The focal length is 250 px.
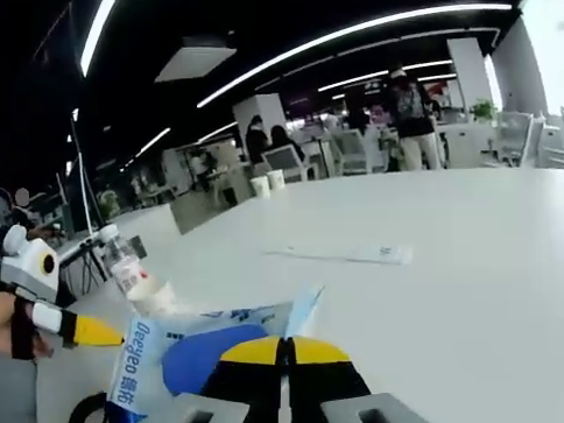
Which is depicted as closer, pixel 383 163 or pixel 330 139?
pixel 383 163

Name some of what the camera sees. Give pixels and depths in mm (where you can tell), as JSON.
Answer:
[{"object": "flat white strip", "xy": [347, 252], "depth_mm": 413}, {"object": "pack", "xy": [204, 355]}, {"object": "bottle", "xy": [131, 274], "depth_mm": 323}]

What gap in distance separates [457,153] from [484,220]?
8.562 feet

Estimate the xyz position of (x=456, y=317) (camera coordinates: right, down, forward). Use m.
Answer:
(0.188, 0.110, 0.197)

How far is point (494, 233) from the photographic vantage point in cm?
30.0

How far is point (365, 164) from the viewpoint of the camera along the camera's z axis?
8.836 ft

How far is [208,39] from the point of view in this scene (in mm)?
2553

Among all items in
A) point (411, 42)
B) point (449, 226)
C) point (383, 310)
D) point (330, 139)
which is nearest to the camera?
point (383, 310)

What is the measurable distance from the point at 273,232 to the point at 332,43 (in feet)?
16.087

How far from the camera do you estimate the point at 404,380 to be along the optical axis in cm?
15.7

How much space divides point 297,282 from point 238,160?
204.75 inches

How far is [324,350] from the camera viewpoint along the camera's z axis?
0.089 m

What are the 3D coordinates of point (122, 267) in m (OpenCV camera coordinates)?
(-0.247, 0.082, 0.317)

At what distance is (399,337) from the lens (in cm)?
20.7

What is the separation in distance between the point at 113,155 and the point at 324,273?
579.1 cm

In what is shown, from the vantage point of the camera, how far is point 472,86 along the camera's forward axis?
135.69 inches

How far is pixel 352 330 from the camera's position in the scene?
0.241m

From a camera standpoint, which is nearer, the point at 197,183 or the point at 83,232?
the point at 83,232
